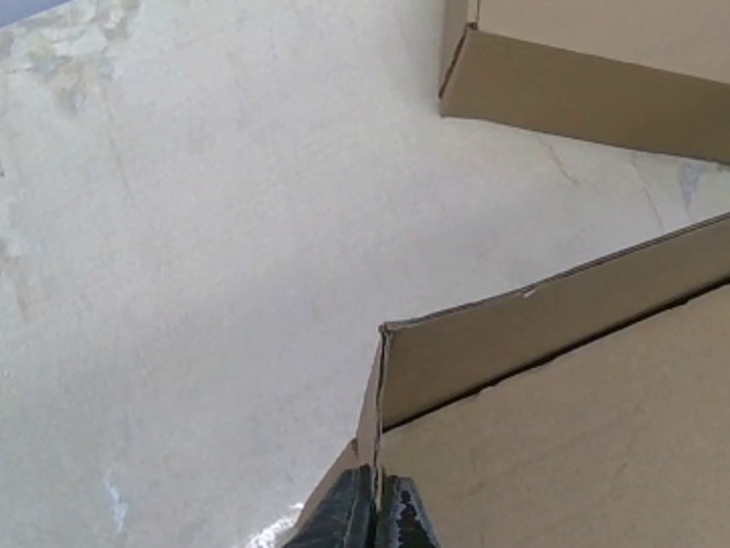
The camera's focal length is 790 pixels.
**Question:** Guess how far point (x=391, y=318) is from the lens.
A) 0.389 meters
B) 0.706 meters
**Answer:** A

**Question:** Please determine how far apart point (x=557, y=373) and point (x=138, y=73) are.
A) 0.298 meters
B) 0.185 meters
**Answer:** A

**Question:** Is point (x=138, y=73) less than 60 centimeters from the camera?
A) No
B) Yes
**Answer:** B

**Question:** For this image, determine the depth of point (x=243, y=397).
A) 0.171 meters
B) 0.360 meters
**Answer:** B

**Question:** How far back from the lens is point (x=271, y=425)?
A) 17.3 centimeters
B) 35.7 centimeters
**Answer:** B

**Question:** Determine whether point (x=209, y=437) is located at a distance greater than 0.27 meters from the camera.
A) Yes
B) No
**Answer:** A

